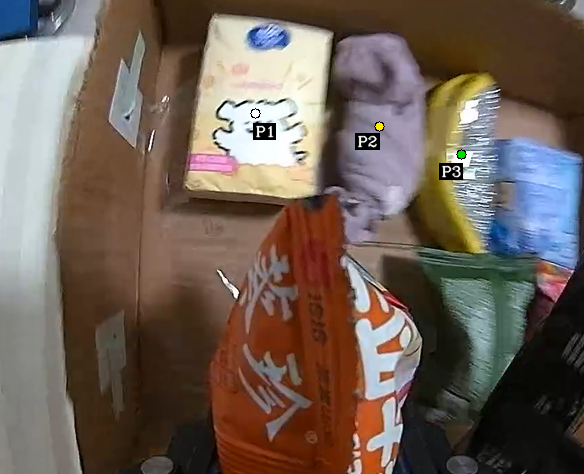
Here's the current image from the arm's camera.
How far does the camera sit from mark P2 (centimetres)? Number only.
22
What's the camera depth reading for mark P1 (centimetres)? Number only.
19
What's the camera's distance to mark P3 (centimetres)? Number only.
23
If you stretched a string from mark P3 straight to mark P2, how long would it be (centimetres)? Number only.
5
